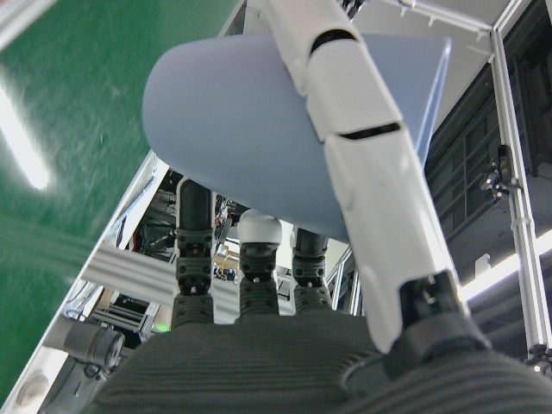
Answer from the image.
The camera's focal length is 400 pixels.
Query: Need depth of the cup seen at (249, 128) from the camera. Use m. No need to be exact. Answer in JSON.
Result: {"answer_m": 0.13}
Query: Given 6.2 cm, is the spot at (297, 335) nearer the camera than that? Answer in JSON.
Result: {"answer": false}
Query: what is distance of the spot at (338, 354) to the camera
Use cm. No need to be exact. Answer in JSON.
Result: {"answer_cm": 9}
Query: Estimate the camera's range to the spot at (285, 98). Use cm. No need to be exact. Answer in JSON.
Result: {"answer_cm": 13}
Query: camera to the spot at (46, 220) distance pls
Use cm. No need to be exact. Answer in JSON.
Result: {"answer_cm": 34}
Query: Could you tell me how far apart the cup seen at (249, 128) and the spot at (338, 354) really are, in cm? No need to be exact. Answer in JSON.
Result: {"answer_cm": 7}
